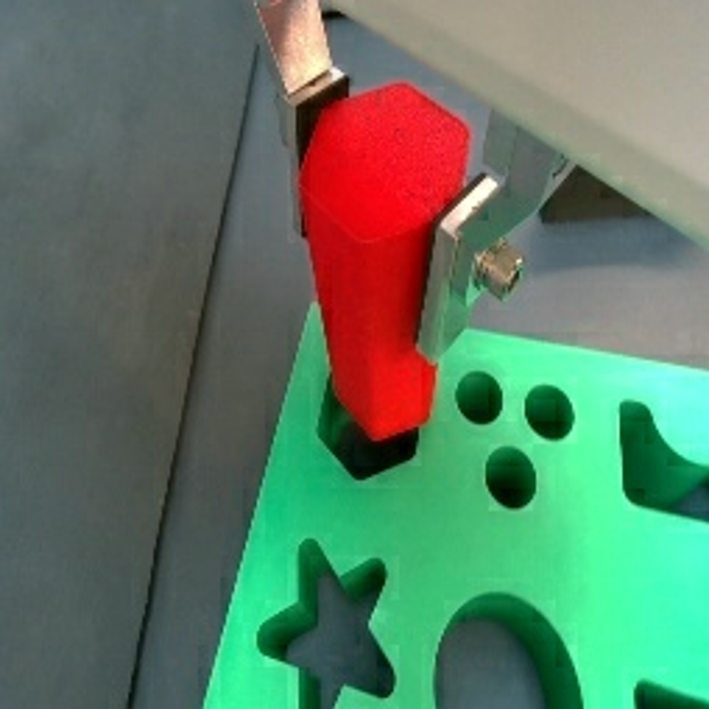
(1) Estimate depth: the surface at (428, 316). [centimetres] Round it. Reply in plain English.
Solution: The estimated depth of the surface at (428, 316) from the camera is 13cm.
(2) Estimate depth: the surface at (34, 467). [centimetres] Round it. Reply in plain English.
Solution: The estimated depth of the surface at (34, 467) from the camera is 21cm.
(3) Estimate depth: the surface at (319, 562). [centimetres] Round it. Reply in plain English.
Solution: The estimated depth of the surface at (319, 562) from the camera is 21cm.
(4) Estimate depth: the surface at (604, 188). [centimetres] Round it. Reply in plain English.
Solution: The estimated depth of the surface at (604, 188) from the camera is 29cm.
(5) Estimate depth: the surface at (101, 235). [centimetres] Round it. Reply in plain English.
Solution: The estimated depth of the surface at (101, 235) from the camera is 26cm.
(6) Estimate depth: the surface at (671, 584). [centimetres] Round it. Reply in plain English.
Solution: The estimated depth of the surface at (671, 584) from the camera is 17cm.
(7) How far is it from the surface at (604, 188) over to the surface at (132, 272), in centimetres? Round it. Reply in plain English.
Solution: Measured point to point, the surface at (604, 188) and the surface at (132, 272) are 31cm apart.
